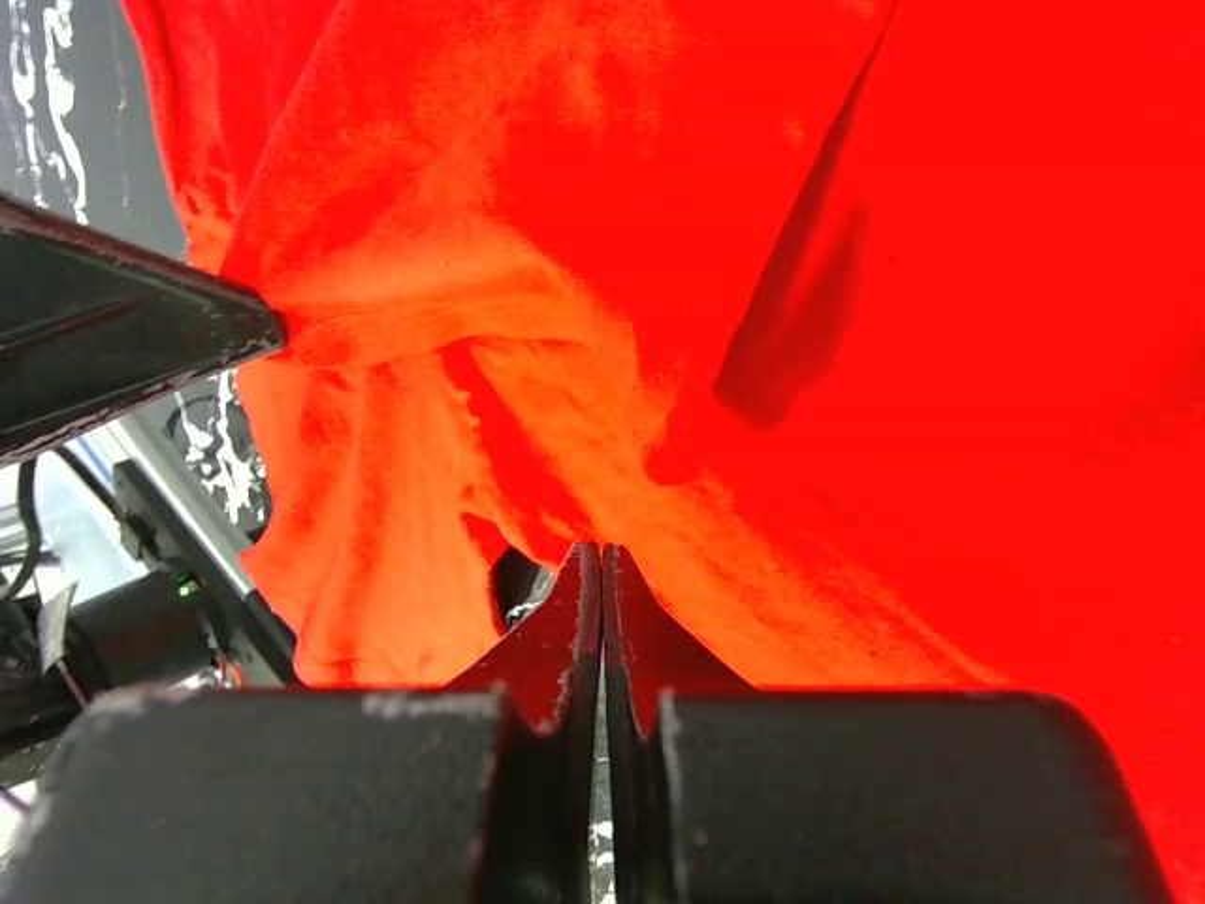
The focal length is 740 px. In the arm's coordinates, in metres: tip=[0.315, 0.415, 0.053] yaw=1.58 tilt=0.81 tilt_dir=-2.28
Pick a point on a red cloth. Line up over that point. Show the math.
Red cloth: at (914, 466)
Going straight down, the gripper lands at: (699, 496)
Error right in the image: about 0.047 m
Error up in the image: about 0.020 m
Image right, in the arm's axes = (cos(yaw), sin(yaw)) = (cos(1.58), sin(1.58)) = (-0.009, 1.000)
Image up, in the arm's axes = (-sin(yaw), cos(yaw)) = (-1.000, -0.009)
Move = error right * image right + error up * image up = 0.047 * (-0.009, 1.000) + 0.020 * (-1.000, -0.009) = (-0.020, 0.047) m
Target = tip + move = (0.315, 0.415) + (-0.020, 0.047) = (0.295, 0.462) m
Distance to move = sqrt((-0.020)^2 + 0.047^2) = 0.051 m
Lined up already (within 0.02 m)? 0.051 >= 0.02, so no
